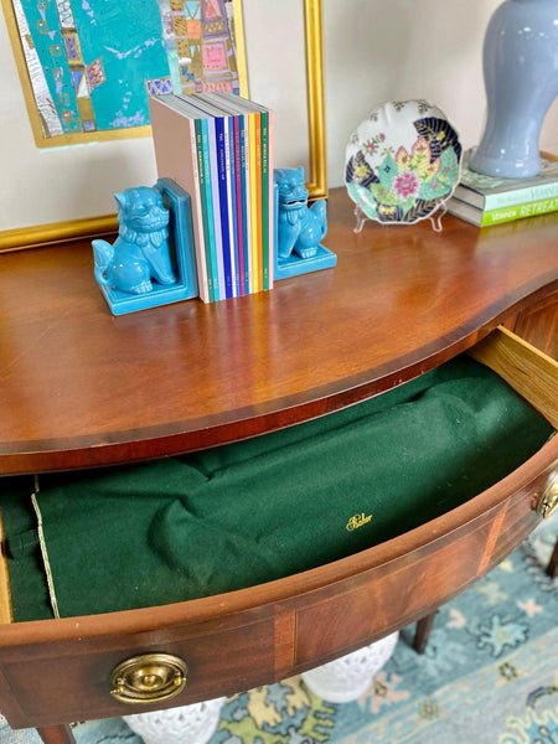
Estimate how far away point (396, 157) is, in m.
0.90
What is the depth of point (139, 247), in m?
0.71
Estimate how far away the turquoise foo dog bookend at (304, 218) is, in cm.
79.6
